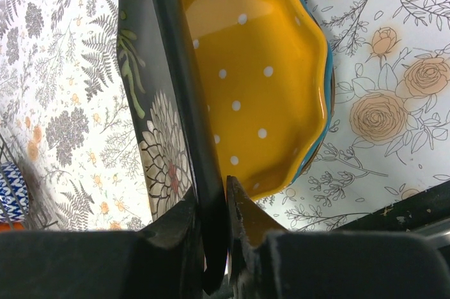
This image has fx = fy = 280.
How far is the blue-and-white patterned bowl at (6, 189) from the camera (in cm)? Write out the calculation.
True span ≈ 10.3 cm
Edges: (1, 164), (14, 221)
Apparent span = sqrt((14 - 1)^2 + (221 - 164)^2) = 58 px
Distance from the camera = focal length * true span / apparent span = 280 * 10.3 / 58 = 49.7 cm
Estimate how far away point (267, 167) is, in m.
0.215
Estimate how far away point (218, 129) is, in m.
0.233
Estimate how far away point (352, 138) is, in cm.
22.4
